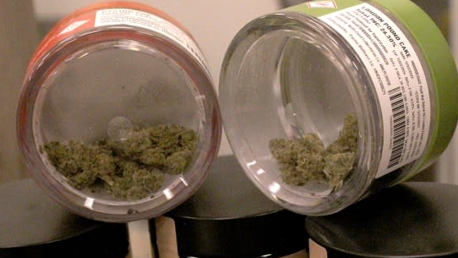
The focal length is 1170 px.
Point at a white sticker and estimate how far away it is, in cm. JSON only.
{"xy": [389, 80], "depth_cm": 37.4}
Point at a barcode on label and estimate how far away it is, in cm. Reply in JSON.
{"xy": [397, 126], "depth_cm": 37.7}
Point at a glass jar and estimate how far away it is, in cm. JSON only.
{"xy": [118, 112], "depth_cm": 41.7}
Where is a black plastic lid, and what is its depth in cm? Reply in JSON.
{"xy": [419, 246], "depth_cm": 37.3}
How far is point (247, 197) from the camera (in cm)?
42.9
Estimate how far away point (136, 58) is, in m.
0.411
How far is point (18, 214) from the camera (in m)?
0.427
